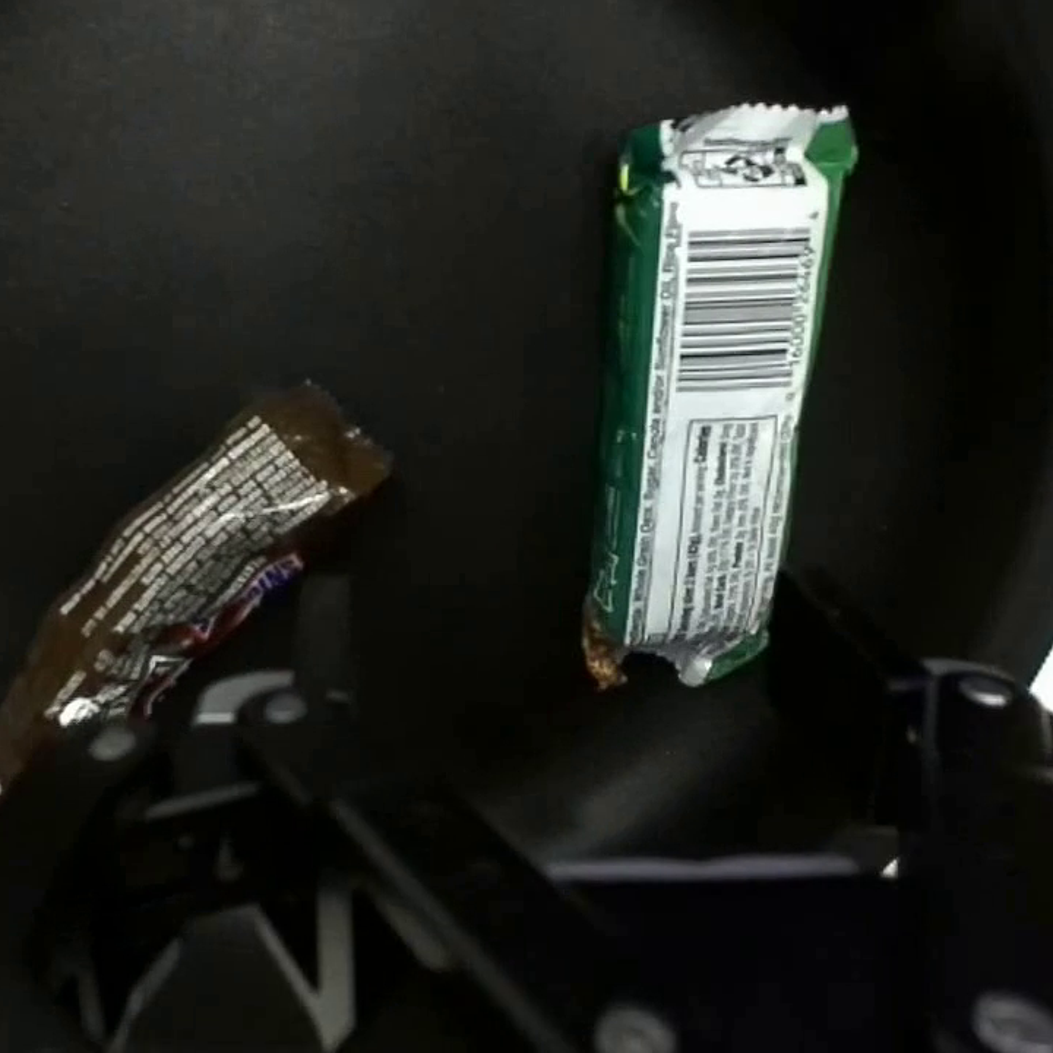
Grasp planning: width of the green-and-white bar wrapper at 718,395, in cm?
3.8
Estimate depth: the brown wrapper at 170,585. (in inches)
7.9
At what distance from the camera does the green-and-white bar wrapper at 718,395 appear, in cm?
21.1
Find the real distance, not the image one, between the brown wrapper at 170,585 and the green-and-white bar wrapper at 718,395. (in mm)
113
